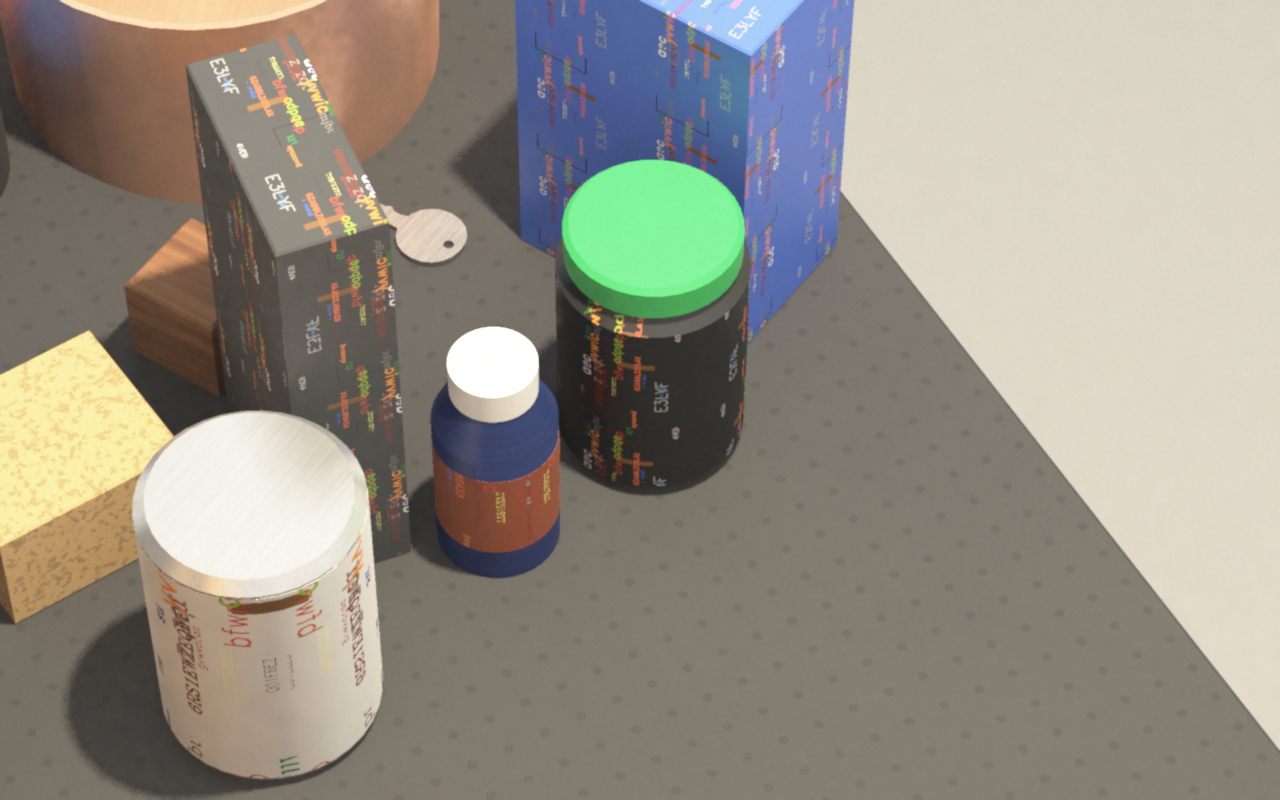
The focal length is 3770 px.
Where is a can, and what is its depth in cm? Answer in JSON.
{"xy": [260, 593], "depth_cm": 116.2}
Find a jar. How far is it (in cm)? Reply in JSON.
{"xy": [651, 323], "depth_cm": 125.3}
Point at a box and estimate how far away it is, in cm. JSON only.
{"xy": [301, 265], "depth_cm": 117.0}
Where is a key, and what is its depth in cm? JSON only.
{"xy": [428, 236], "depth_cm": 139.3}
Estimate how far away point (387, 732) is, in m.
1.258
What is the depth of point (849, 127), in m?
2.393
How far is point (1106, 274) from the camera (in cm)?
231.7
